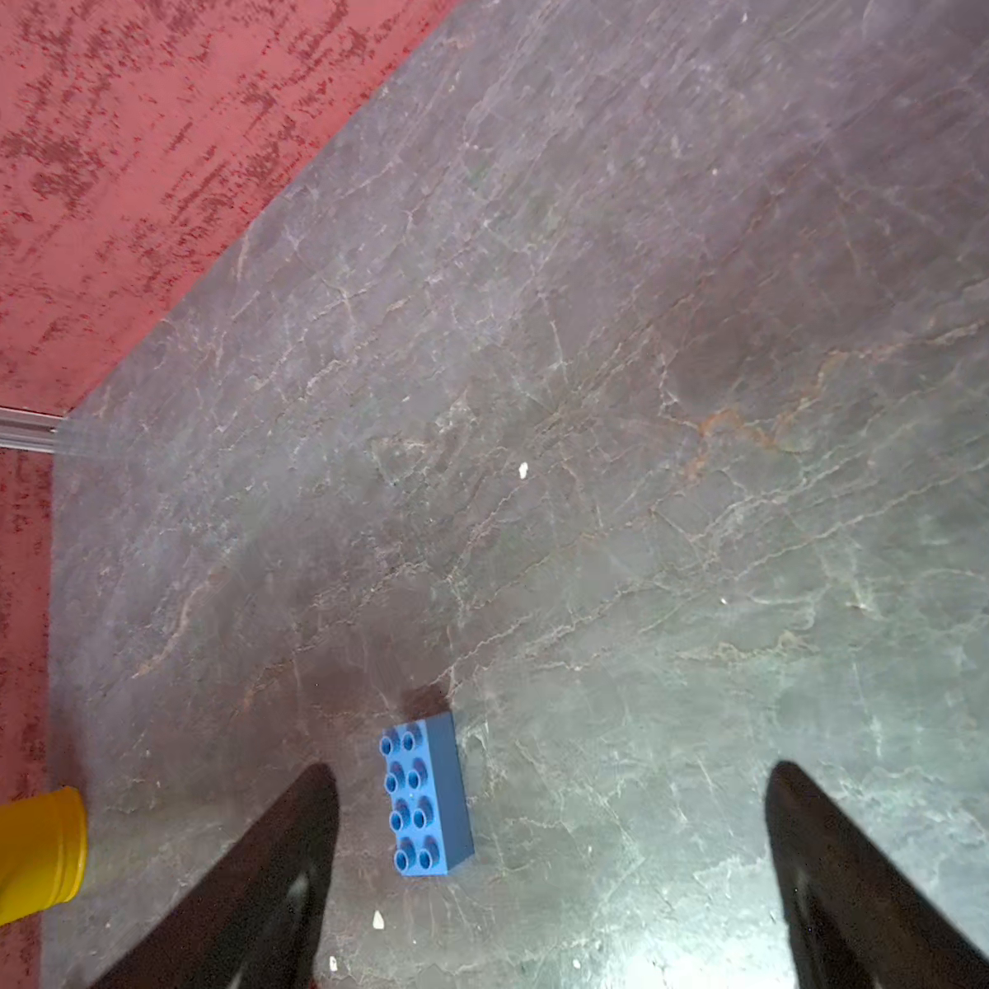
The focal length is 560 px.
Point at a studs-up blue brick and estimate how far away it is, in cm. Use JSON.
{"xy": [426, 802], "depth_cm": 26.4}
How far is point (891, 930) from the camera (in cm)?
6.2
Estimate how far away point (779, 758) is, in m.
0.200
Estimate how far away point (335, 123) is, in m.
0.406
